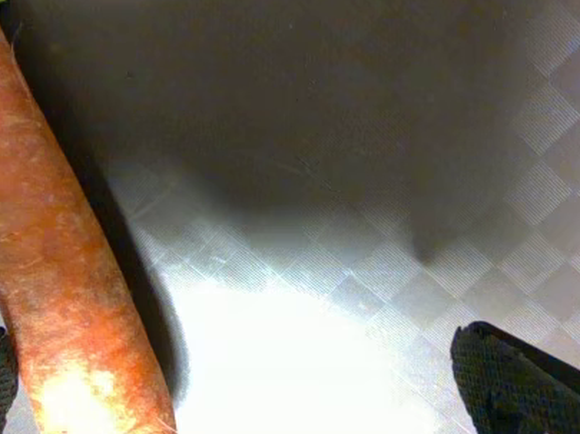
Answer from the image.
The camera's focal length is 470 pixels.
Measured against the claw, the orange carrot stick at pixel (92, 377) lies left.
